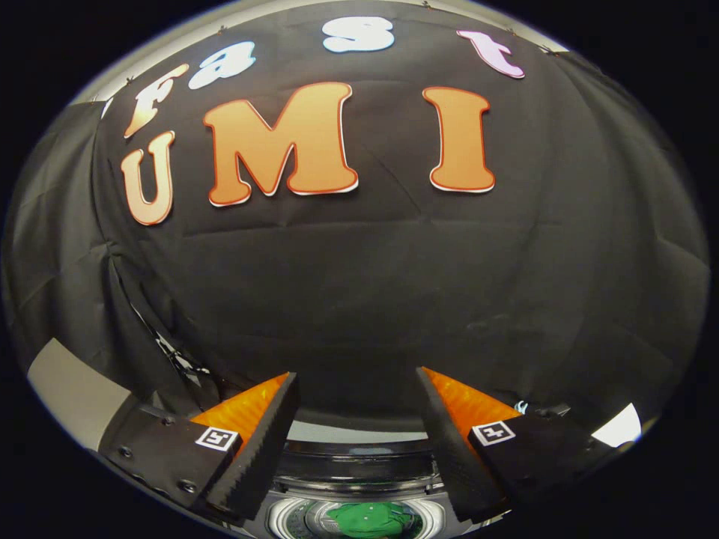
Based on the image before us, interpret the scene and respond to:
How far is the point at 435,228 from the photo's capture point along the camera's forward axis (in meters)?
0.53

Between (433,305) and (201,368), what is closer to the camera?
(433,305)

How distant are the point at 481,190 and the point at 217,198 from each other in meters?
0.64

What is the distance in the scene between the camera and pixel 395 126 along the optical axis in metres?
0.44

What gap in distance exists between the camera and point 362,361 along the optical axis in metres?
0.71

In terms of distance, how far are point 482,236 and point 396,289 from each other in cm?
26.2

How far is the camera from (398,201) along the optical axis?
0.51 metres

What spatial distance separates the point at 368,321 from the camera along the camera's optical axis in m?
0.64

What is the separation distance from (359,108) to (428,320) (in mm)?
637

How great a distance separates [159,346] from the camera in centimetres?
70.4

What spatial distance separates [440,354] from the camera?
2.231ft

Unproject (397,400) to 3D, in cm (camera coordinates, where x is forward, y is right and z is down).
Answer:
(79.7, 14.9, 57.9)

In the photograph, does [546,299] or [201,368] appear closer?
[546,299]

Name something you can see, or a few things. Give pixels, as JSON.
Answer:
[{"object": "washing machine", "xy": [356, 479]}]

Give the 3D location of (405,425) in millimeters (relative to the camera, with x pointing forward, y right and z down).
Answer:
(878, 219, 831)

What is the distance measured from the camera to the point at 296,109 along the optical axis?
41.9cm

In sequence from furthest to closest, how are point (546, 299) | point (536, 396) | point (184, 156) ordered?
point (536, 396), point (546, 299), point (184, 156)

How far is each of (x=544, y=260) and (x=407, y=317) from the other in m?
0.44
